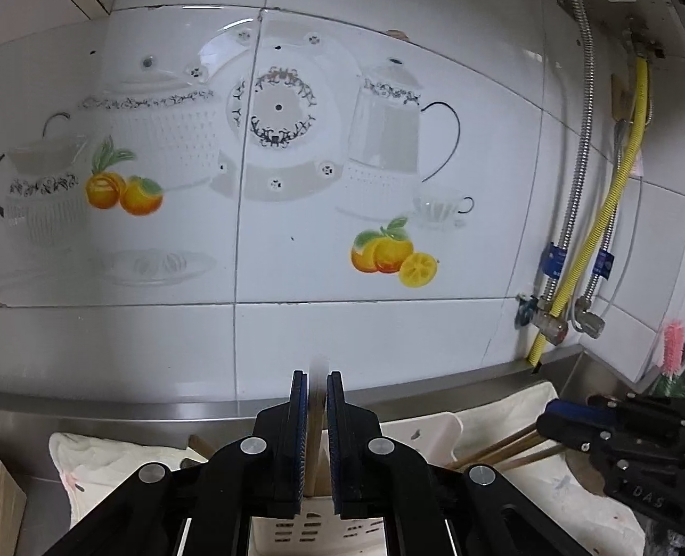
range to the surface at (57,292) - 201 millimeters
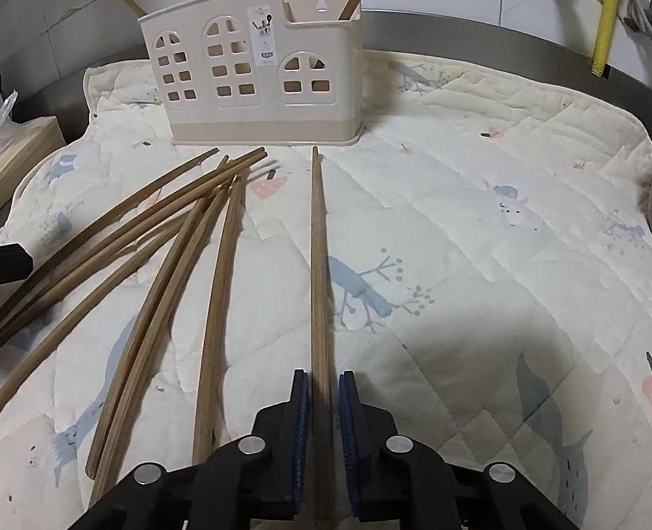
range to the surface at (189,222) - 195 millimeters
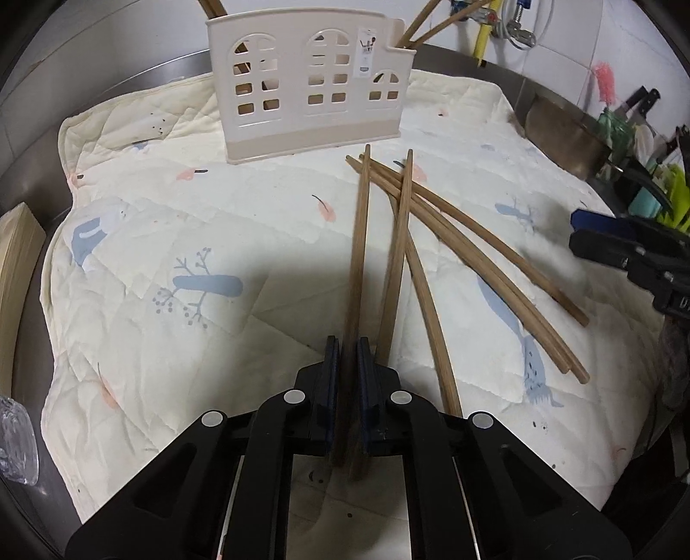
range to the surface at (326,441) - 63 millimeters
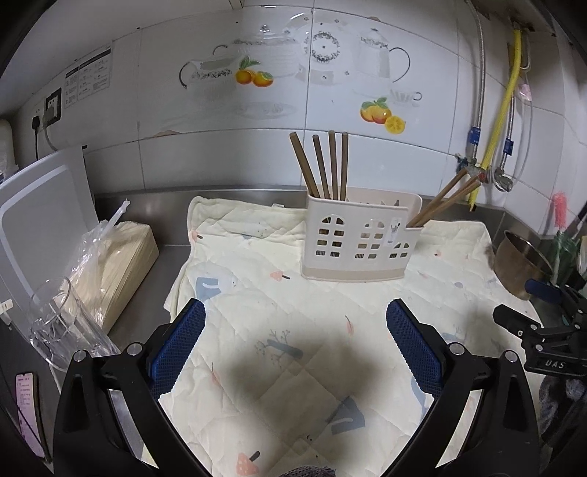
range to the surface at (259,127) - 360 millimeters
